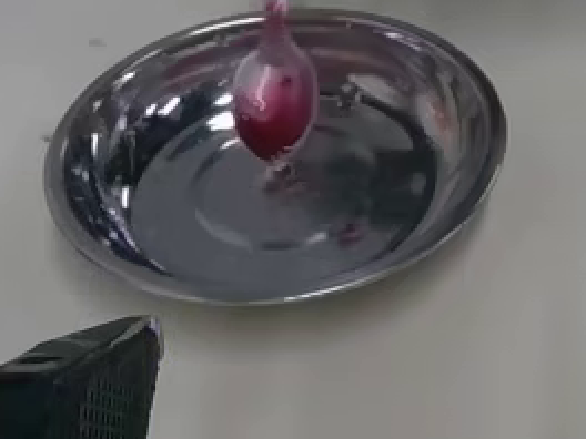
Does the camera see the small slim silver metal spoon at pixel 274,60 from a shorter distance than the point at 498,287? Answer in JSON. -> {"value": false}
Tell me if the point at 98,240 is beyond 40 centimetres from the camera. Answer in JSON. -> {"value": false}
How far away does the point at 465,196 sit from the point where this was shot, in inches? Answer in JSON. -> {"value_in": 9.9}
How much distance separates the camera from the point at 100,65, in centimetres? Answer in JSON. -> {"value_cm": 35.3}
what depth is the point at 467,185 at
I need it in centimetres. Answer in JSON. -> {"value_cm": 25.7}
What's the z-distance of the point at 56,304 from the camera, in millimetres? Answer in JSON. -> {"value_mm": 261}
